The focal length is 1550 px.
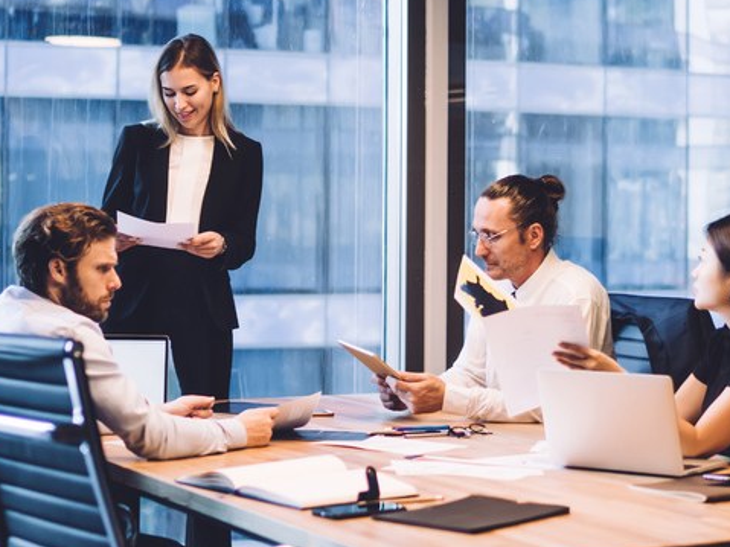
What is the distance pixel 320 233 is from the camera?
4.98 meters

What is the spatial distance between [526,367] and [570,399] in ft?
1.71

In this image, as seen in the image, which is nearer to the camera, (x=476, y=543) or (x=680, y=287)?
(x=476, y=543)

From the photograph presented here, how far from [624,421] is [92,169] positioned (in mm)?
2252

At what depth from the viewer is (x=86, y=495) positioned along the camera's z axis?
2.34 metres

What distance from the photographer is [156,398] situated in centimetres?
368

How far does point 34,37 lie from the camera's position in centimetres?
446

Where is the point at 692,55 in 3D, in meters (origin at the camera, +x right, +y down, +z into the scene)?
(1.20, -0.79, 5.76)

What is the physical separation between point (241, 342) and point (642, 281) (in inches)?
64.1

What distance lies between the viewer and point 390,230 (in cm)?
504

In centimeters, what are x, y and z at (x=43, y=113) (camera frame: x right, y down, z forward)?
(-93, -46, 448)

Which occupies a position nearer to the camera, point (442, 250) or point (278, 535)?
point (278, 535)

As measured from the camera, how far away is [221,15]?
4780 mm

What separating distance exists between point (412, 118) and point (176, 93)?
1087mm

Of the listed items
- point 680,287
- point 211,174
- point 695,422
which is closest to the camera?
point 695,422

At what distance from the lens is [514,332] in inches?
129

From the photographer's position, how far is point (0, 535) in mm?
2582

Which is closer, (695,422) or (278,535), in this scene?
(278,535)

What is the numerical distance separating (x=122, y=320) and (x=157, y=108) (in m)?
0.57

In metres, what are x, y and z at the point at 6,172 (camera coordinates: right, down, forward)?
(-1.02, -0.29, 4.40)

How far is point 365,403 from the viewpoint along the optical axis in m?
4.13

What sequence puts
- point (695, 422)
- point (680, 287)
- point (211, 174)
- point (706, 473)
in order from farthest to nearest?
1. point (680, 287)
2. point (211, 174)
3. point (695, 422)
4. point (706, 473)

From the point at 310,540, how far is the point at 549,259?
5.74 feet
